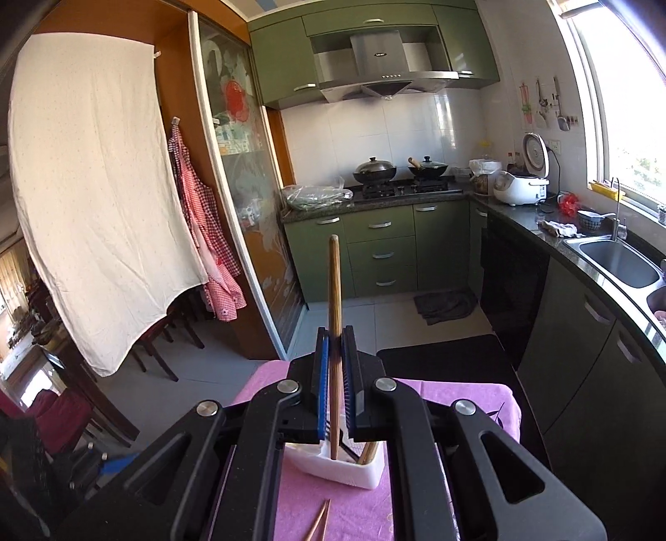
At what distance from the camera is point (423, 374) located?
4.214ft

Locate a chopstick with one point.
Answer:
(334, 291)

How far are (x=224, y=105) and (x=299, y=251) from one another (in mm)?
1106

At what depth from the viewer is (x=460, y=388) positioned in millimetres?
433

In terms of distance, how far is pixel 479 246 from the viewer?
1463mm

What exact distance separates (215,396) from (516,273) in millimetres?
1841

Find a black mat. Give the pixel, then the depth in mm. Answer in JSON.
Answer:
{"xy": [441, 358], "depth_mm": 1350}

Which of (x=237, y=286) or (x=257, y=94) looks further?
(x=257, y=94)

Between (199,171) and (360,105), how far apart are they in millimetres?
1400

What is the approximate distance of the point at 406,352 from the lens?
1477 millimetres

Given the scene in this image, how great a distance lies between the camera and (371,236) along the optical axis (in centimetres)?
170.2

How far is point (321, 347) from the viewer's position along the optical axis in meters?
0.10

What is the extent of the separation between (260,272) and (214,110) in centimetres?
92.4

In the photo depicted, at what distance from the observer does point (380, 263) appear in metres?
1.79

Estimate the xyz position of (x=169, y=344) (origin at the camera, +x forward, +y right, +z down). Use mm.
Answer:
(1961, -1482, 642)

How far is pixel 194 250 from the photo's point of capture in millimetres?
1113

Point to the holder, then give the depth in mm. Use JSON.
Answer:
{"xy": [332, 465], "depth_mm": 250}

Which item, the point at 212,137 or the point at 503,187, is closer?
the point at 212,137

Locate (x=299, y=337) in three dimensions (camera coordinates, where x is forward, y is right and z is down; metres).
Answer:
(1.798, -0.222, 0.453)

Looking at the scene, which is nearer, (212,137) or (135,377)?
(212,137)
